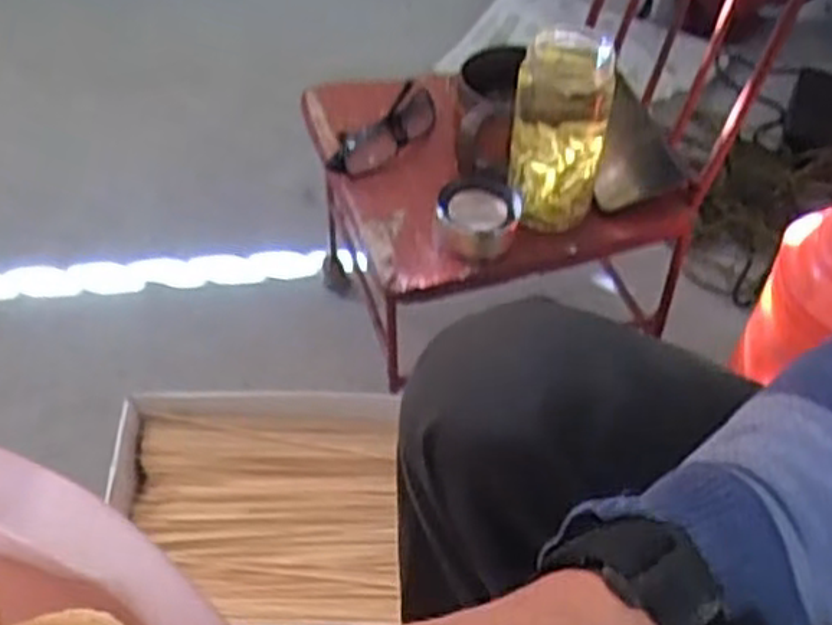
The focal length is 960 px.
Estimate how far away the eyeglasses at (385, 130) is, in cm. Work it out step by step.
Edge pixels: (329, 171), (430, 92)
Real size ≈ 11.2 cm
Size in pixels = √((430 - 329)² + (171 - 92)²) = 128 px
Depth = focal length × real size / size in pixels = 960 × 11.2 / 128 = 84.0 cm
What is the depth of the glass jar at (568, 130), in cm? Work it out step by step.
Edge pixels: (572, 27), (546, 233)
Real size ≈ 16.6 cm
Size in pixels = √((572 - 546)² + (233 - 27)²) = 208 px
Depth = focal length × real size / size in pixels = 960 × 16.6 / 208 = 76.6 cm
